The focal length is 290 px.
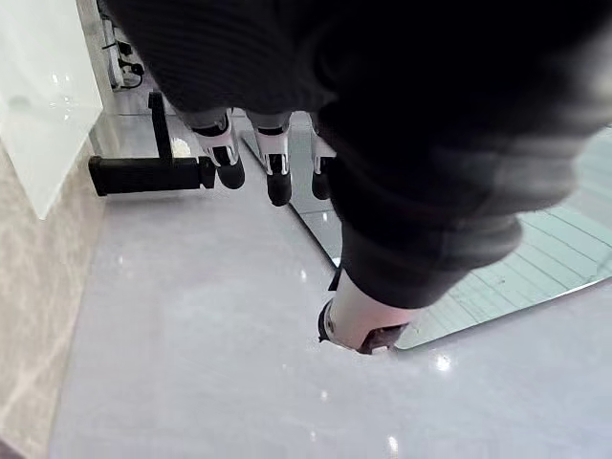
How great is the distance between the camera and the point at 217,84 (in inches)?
2.82

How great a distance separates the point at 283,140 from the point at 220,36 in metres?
0.104

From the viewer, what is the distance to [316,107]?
0.214 ft

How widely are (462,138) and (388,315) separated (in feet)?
0.154

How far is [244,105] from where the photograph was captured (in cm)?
8.1

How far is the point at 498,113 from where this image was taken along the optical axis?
0.043 meters

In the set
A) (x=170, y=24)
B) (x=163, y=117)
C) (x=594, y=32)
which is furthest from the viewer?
(x=163, y=117)

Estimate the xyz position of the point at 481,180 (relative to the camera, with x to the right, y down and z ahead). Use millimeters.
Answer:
(28, -10, 48)

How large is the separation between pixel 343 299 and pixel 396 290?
0.020 m

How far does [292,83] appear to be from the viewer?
6.4cm

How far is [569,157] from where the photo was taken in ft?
0.163

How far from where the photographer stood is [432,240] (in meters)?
0.056

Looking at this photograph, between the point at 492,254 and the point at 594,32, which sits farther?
the point at 492,254

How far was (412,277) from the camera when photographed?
0.063m

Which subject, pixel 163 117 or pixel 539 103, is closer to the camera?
pixel 539 103

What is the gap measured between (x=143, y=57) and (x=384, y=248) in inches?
2.73

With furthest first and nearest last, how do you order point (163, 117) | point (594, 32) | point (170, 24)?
point (163, 117)
point (170, 24)
point (594, 32)

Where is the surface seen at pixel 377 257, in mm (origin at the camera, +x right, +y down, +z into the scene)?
(14, 4, 64)

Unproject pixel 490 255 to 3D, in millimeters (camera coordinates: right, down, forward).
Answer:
(36, 4, 60)

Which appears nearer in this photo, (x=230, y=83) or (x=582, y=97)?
(x=582, y=97)

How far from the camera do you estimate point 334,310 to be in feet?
0.297

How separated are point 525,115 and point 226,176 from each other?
0.571 feet

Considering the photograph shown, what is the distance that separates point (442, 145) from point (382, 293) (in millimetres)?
37
